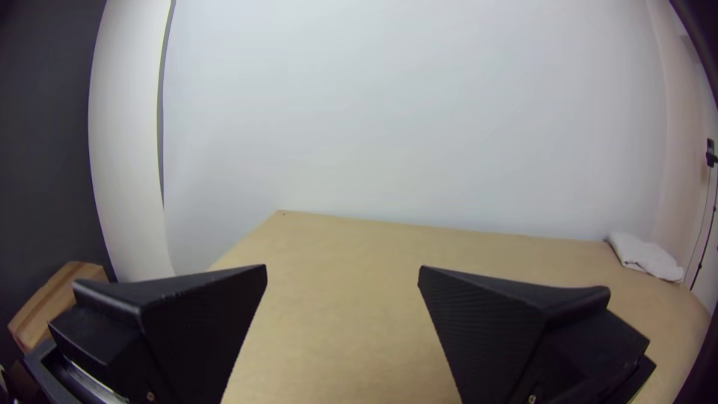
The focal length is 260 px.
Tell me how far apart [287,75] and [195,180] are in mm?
373

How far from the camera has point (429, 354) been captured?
8.70 inches

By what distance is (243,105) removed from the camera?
54.5 centimetres

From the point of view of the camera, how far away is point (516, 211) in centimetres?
53.2

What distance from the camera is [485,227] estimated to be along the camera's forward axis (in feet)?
1.825

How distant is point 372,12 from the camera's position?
44.5 centimetres

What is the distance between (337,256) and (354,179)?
0.208m

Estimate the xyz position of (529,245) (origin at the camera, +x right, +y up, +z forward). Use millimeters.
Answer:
(421, -92, 466)

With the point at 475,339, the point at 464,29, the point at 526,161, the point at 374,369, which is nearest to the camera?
the point at 475,339

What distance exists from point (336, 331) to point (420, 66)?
510mm

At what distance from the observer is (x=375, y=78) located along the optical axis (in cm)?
49.3

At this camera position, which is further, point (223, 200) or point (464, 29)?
point (223, 200)

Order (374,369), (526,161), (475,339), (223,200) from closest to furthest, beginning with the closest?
(475,339), (374,369), (526,161), (223,200)

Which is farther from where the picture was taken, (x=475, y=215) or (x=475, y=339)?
(x=475, y=215)

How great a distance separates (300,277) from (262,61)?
0.476 metres

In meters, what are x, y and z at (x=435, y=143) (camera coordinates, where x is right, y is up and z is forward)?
(0.198, 0.132, 0.518)

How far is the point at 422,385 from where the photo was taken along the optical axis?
0.600 feet

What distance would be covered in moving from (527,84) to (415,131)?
1.025 ft

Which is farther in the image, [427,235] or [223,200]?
[223,200]

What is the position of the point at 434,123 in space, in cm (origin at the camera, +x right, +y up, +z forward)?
(19.5, 17.2, 50.6)

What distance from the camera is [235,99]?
0.544m

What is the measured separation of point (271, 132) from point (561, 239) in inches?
30.86

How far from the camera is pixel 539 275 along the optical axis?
34.3cm
